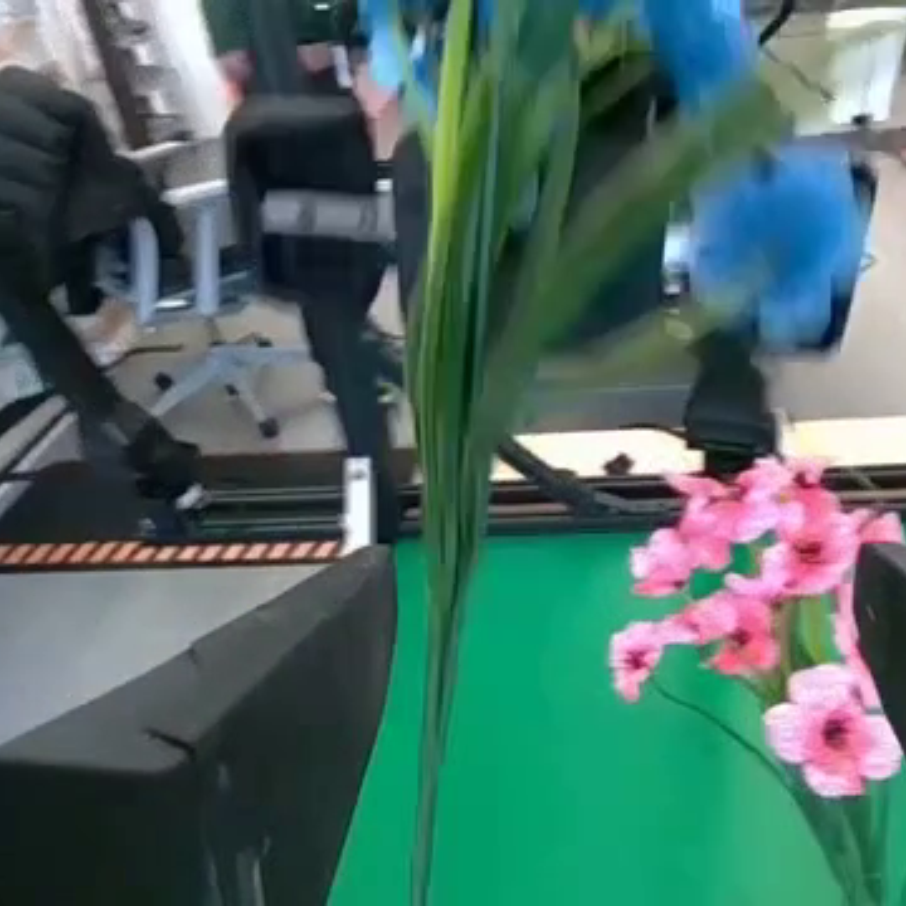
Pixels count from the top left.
[request] How wide is the bloom located at (831, 738) where the fingers would close on it?
[reply] 3.4 centimetres.
